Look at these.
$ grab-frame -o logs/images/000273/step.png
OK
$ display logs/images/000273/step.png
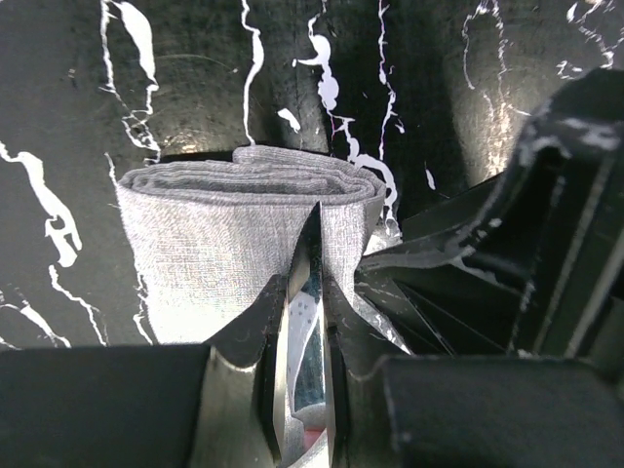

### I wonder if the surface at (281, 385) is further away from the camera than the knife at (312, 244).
no

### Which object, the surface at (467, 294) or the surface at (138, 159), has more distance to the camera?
surface at (138, 159)

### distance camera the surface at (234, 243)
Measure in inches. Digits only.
5.5

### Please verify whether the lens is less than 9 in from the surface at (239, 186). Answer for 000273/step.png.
yes

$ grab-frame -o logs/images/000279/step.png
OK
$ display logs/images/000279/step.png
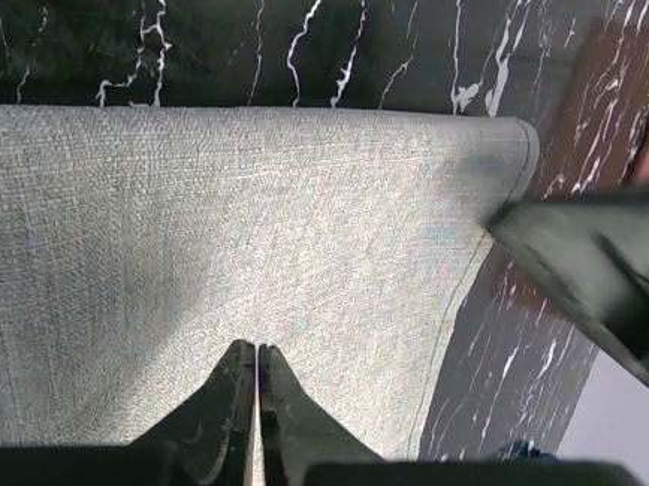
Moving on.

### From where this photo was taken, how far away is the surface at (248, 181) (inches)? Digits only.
6.0

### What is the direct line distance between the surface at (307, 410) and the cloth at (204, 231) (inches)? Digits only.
2.6

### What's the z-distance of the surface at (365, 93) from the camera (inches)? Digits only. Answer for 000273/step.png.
6.2

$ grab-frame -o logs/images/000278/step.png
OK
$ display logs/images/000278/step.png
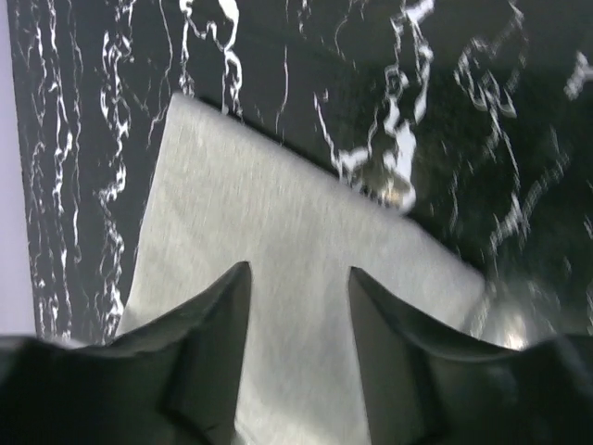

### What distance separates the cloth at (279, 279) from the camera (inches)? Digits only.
10.7

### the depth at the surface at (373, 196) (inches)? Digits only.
8.6

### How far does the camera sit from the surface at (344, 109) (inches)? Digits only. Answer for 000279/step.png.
7.6

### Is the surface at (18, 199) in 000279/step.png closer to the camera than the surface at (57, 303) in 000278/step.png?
yes

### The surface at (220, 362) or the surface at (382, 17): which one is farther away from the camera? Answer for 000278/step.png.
surface at (382, 17)

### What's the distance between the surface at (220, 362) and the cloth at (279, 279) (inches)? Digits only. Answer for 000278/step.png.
6.6

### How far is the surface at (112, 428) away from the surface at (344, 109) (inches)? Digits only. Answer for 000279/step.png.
4.7

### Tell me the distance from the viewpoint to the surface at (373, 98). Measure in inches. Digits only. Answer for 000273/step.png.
6.3

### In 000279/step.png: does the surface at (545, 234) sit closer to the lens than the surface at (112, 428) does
no

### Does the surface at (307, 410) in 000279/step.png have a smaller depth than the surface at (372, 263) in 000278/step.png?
yes

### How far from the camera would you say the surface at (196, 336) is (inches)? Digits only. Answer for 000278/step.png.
3.2

